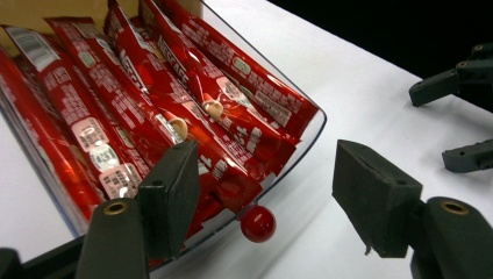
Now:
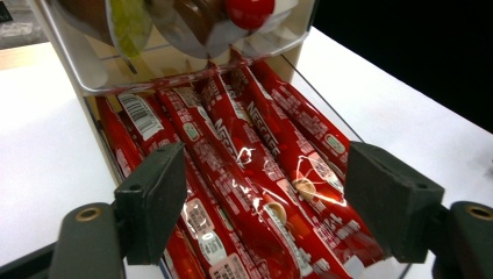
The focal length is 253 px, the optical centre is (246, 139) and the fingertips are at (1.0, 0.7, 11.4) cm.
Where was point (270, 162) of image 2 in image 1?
[177, 87]
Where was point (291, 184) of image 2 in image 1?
[199, 106]
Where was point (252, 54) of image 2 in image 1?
out of view
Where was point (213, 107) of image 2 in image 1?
[116, 40]
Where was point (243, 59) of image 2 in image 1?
out of view
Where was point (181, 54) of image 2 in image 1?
out of view
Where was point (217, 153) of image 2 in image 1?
[114, 76]
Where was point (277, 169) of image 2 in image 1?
[185, 93]
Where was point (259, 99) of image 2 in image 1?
[167, 32]
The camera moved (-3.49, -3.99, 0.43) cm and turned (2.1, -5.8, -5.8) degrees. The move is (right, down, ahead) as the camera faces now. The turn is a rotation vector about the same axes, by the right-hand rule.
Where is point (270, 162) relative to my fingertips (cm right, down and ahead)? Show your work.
Same point in image 1: (177, 87)
Lens distortion: small
Corrected for the turn = (177, 87) rotated by (-2.1, 5.8, 5.8) degrees = (209, 92)
Parallax in y = 92 - 162 = -70 px
Pixels from centre = 92 - 139 = -47 px
Depth = (focal length * move down - pixels from centre * move ahead) / parallax = (253 * (-3.99) - (-47) * 0.43) / (-70) = (-1009.47 - (-20.21)) / (-70) = -989.26 / (-70) = 14.1 cm
Right of the camera = (x - centre x) * depth / focal length = (270 - 246) * 14.1 / 253 = 1.3 cm
Down from the camera = (y - centre y) * depth / focal length = (162 - 139) * 14.1 / 253 = 1.3 cm
From the fingertips = (right, down, depth) - fingertips = (1.3, 1.3, 14.1) - (1.0, 0.7, 11.4) = (0.3, 0.6, 2.7) cm
Between the fingers? no
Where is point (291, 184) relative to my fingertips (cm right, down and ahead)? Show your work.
Same point in image 1: (199, 106)
Lens distortion: small
Corrected for the turn = (199, 106) rotated by (-2.1, 5.8, 5.8) degrees = (228, 113)
Parallax in y = 113 - 184 = -71 px
Pixels from centre = 113 - 139 = -26 px
Depth = (focal length * move down - pixels from centre * move ahead) / parallax = (253 * (-3.99) - (-26) * 0.43) / (-71) = (-1009.47 - (-11.18)) / (-71) = -998.29 / (-71) = 14.1 cm
Right of the camera = (x - centre x) * depth / focal length = (291 - 246) * 14.1 / 253 = 2.5 cm
Down from the camera = (y - centre y) * depth / focal length = (184 - 139) * 14.1 / 253 = 2.5 cm
From the fingertips = (right, down, depth) - fingertips = (2.5, 2.5, 14.1) - (1.0, 0.7, 11.4) = (1.5, 1.8, 2.7) cm
Between the fingers? no
